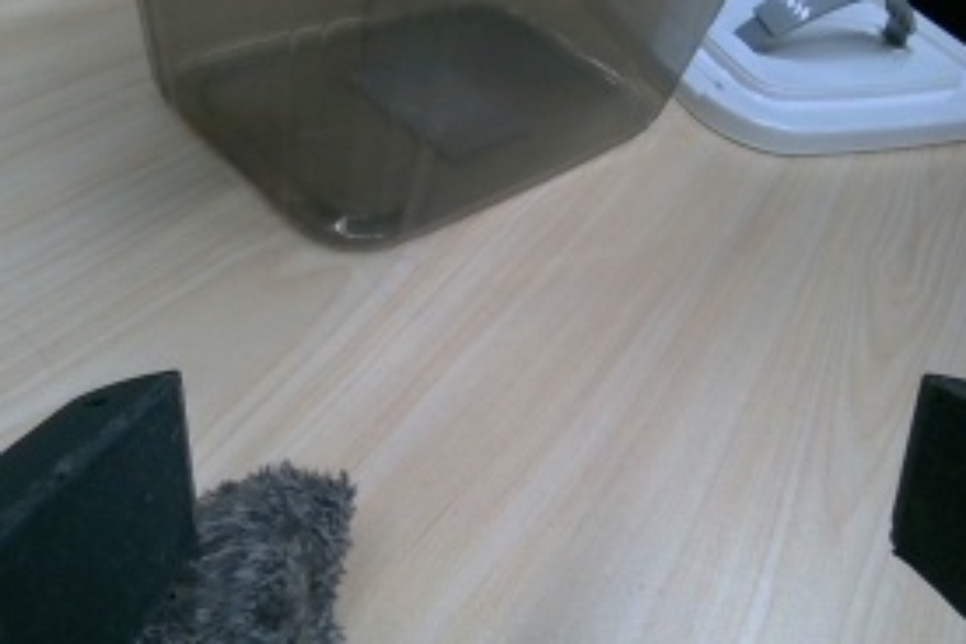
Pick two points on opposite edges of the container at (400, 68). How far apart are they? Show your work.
Actual span ≈ 20.6 cm
Edges: (162, 89), (673, 89)
Apparent span = 673 − 162 = 511 px
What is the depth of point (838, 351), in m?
0.270
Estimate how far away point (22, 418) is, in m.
0.188
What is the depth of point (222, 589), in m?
0.134
